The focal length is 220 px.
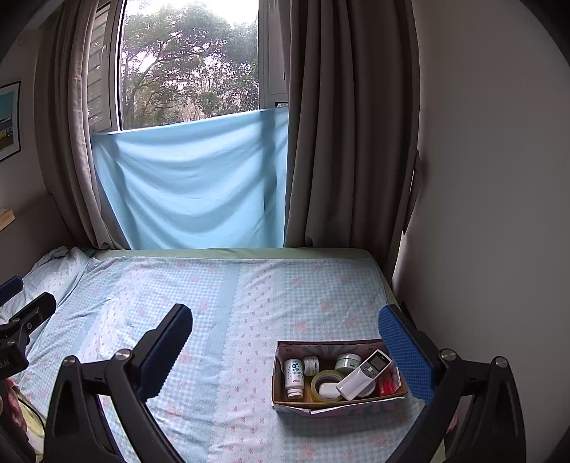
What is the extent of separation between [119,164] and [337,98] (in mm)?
1220

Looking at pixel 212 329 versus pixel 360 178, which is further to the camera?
pixel 360 178

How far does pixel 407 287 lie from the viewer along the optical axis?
91.5cm

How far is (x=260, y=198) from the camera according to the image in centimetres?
116.8

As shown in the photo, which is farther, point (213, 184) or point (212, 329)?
point (213, 184)

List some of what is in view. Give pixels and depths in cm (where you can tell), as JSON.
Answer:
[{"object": "small open cardboard box", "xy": [279, 369], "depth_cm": 48.4}, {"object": "wall", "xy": [483, 213]}, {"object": "blue cloth", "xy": [196, 184], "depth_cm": 111.5}, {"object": "bed", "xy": [217, 304], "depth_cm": 75.3}, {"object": "white remote", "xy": [363, 375], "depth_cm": 43.8}]

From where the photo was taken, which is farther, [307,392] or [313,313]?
[313,313]

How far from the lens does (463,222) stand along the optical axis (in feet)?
1.80

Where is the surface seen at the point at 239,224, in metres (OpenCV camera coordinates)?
(-0.254, -0.043, 1.237)

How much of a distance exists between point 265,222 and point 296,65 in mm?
826

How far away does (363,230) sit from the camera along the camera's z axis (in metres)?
1.05

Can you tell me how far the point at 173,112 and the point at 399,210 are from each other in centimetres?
121.5

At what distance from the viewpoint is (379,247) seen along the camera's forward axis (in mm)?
1023

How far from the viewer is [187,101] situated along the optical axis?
3.057 ft

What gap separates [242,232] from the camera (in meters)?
1.26

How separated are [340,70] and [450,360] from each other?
3.043ft

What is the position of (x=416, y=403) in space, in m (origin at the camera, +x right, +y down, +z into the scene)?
(0.356, 0.452, 0.380)

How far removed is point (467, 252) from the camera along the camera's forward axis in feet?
1.73
